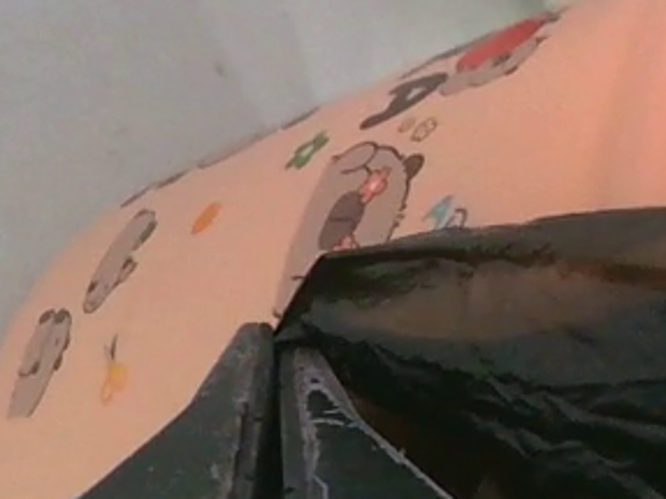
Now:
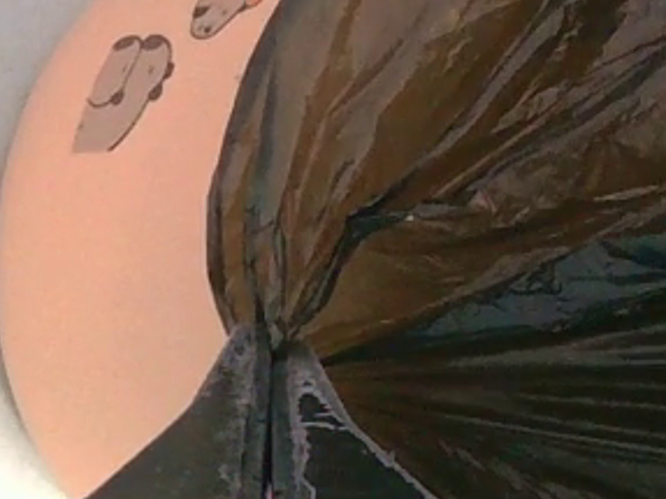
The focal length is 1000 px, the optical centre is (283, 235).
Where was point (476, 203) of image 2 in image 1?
hidden
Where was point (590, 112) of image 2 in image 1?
hidden
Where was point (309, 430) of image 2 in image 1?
on the gripper
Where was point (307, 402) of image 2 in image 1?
on the gripper
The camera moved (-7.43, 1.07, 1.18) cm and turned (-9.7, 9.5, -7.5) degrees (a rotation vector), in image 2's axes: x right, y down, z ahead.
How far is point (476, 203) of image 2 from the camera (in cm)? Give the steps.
Same point in image 1: hidden, so can't triangulate
Estimated depth ~ 13.0 cm
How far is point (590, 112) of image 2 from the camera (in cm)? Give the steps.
Same point in image 1: hidden, so can't triangulate
Estimated depth ~ 12.7 cm
